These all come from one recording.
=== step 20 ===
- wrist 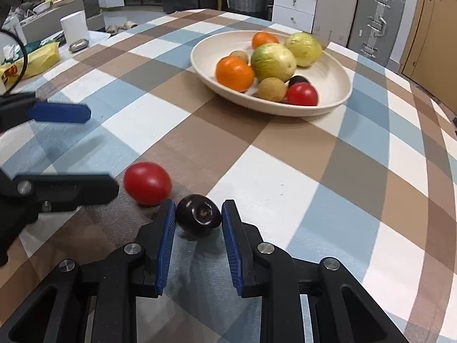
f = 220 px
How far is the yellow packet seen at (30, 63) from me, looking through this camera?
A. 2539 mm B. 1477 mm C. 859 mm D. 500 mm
D. 500 mm
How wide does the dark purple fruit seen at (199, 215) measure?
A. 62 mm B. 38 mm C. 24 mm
C. 24 mm
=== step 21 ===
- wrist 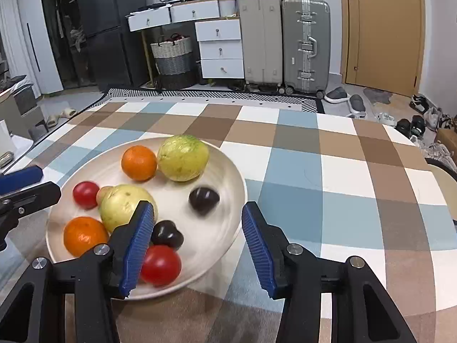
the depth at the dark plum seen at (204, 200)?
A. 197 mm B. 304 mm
A. 197 mm
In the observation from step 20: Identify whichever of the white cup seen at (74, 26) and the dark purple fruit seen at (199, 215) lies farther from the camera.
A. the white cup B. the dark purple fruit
A. the white cup
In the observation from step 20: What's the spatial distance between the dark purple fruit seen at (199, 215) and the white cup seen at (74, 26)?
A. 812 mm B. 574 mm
A. 812 mm
